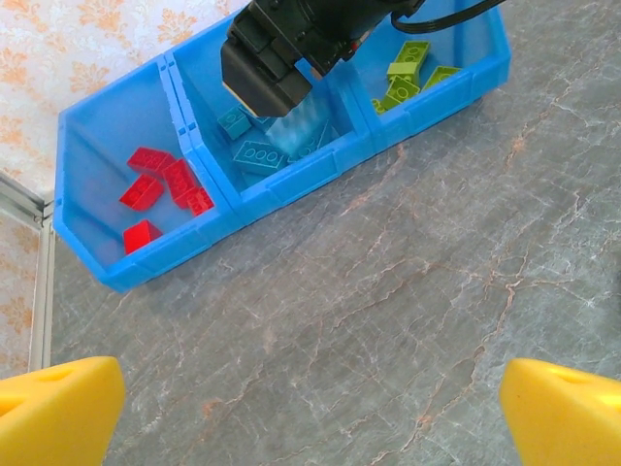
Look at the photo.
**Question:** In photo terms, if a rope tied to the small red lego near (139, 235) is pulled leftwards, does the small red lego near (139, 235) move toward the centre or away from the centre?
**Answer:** away from the centre

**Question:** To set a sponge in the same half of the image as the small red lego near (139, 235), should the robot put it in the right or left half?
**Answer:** left

